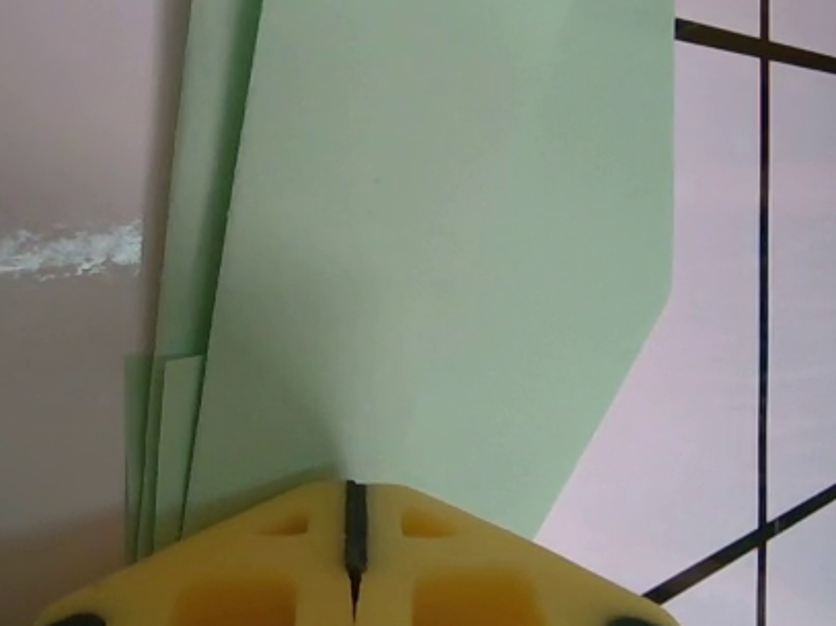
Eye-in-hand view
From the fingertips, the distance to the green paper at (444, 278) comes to 1.3 inches.
